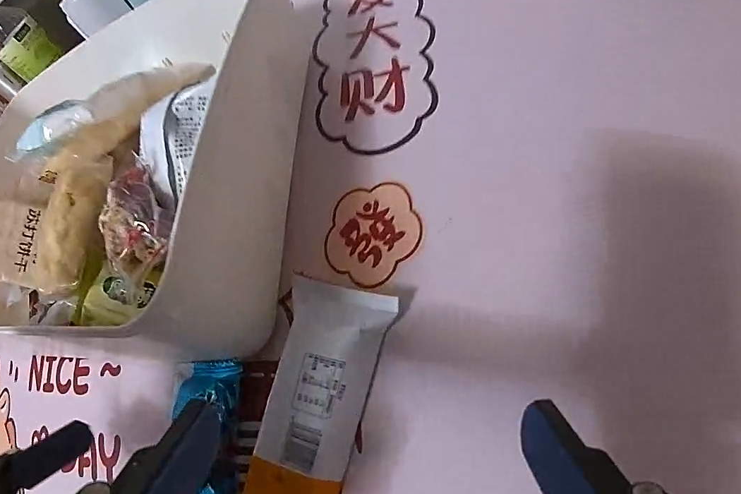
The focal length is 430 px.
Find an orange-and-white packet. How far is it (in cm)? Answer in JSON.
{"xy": [327, 368], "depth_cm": 17.5}
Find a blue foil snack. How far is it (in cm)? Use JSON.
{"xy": [213, 380], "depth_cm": 19.0}
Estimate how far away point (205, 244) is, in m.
0.148
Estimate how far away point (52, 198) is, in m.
0.197
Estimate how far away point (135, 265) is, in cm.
19.1
